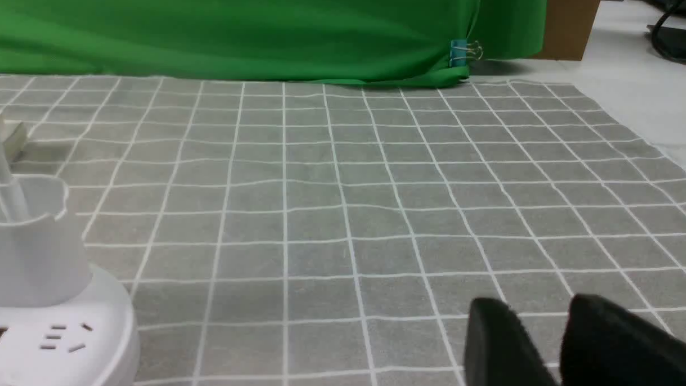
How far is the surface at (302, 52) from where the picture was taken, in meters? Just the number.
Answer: 0.628
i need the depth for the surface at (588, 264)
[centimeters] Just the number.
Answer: 37.2
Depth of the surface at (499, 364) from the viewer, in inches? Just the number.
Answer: 3.4
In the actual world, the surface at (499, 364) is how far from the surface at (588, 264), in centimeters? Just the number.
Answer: 32.5
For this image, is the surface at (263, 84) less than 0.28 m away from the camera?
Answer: nope
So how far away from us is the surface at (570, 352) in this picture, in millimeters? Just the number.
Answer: 104
